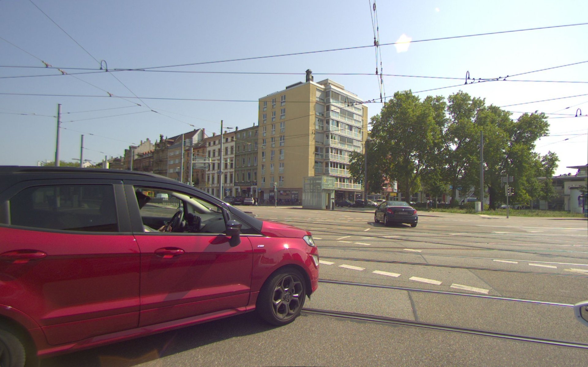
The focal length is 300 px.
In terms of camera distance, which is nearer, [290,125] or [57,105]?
[57,105]

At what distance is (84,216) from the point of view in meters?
3.17

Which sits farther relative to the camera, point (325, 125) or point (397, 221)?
point (325, 125)

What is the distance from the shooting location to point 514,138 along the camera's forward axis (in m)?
53.3

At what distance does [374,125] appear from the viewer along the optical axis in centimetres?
5799

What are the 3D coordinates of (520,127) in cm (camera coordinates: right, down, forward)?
(3884, -970, 5228)

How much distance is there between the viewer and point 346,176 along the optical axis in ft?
209

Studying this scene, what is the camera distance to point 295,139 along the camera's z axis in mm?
59095

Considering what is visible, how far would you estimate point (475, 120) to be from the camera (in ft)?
171

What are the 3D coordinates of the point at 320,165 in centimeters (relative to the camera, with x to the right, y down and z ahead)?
(479, -385, 5961)

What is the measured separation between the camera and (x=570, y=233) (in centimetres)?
1345

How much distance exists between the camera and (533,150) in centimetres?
5350

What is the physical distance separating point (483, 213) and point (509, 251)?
29.7 m

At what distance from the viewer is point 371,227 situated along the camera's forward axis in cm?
1402

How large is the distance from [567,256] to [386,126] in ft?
160

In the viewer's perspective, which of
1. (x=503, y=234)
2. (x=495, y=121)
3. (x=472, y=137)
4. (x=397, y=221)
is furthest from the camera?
(x=495, y=121)

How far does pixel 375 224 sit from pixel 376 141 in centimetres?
4182

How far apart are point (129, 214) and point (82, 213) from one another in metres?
0.48

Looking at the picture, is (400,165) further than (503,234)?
Yes

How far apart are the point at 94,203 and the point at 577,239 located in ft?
50.5

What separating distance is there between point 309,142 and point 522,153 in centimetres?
3519

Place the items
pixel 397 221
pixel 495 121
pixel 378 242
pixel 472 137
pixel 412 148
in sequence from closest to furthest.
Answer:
pixel 378 242, pixel 397 221, pixel 472 137, pixel 412 148, pixel 495 121

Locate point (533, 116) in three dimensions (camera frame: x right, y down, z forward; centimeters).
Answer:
(4166, -1165, 5303)
